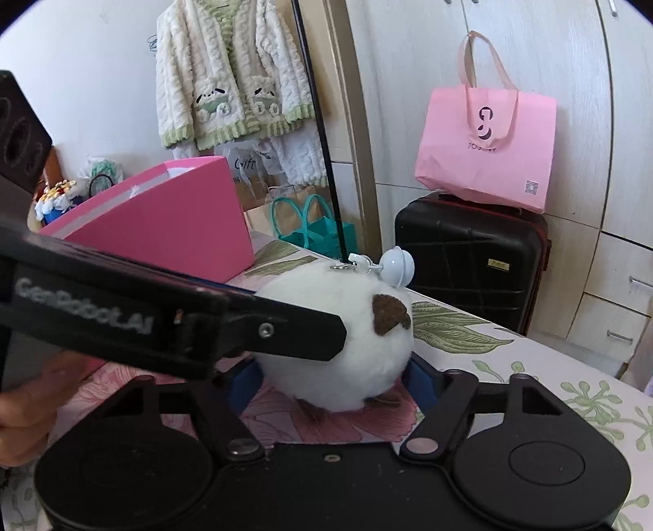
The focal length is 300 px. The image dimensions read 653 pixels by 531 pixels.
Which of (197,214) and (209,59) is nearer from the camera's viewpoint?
(197,214)

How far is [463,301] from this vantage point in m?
0.654

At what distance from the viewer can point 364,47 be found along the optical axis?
675mm

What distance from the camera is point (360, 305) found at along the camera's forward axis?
12.0 cm

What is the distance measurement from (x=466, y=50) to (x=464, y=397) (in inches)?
31.51

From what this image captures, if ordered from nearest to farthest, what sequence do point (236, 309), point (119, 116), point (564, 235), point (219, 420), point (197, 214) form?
1. point (219, 420)
2. point (236, 309)
3. point (197, 214)
4. point (564, 235)
5. point (119, 116)

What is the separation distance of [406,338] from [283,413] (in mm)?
81

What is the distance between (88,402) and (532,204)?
71.2 centimetres

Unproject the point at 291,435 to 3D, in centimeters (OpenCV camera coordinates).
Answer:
(-2.1, 7.5, 14.4)

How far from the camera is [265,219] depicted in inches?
42.82

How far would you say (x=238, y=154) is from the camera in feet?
4.564

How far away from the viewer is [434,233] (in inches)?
25.13

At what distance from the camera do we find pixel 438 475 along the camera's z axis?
4.7 cm

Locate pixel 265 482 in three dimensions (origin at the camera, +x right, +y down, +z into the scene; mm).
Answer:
(-12, 35, 47)

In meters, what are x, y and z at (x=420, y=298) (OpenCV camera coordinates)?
(0.065, 0.007, 0.217)

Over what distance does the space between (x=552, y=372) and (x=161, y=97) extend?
3.673ft

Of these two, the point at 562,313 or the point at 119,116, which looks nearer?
the point at 562,313

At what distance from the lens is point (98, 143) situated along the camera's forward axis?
1019mm

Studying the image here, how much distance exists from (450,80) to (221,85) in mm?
692

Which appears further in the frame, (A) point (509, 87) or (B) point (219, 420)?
(A) point (509, 87)

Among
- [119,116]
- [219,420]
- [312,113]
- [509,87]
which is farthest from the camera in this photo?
[119,116]

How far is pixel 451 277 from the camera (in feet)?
2.144

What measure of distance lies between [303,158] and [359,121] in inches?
10.54
